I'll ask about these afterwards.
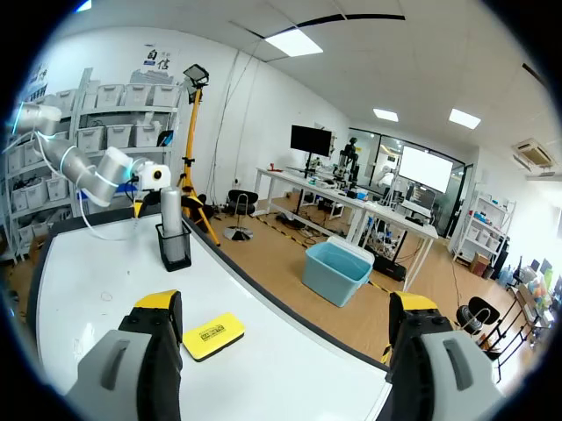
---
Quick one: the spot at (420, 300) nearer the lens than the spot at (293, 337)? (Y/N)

Y

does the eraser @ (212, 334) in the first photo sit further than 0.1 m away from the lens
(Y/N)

Y

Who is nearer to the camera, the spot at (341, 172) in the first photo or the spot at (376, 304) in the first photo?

The spot at (376, 304) in the first photo

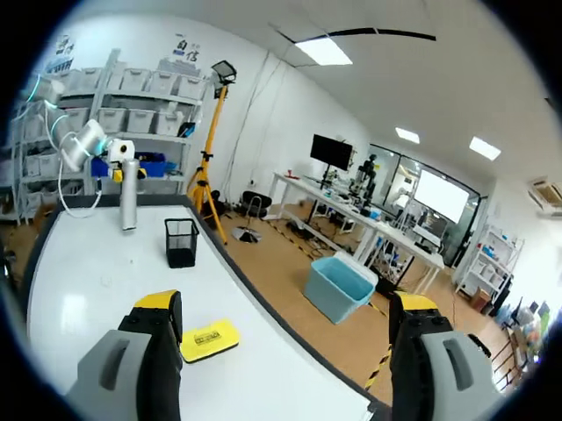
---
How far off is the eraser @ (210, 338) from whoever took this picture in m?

0.24 m

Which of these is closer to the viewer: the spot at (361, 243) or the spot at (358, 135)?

The spot at (361, 243)

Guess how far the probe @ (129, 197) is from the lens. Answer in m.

0.35 m

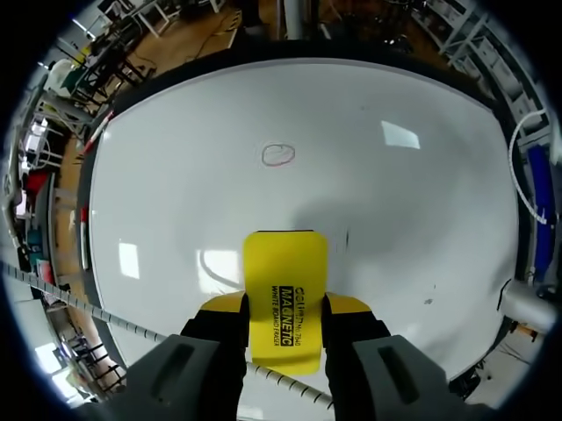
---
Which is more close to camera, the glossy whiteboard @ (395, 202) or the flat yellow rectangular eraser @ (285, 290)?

The flat yellow rectangular eraser

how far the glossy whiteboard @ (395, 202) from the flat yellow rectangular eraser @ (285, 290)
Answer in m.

0.15 m

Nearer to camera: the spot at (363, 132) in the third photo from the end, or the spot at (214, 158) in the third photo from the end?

The spot at (214, 158) in the third photo from the end

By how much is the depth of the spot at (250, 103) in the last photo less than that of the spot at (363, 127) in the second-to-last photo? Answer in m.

4.57 m

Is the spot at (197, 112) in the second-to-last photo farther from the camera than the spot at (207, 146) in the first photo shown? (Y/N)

N

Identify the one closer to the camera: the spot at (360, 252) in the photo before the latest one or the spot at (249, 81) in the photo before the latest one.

The spot at (360, 252) in the photo before the latest one

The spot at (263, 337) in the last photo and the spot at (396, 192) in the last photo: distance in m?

0.18 m

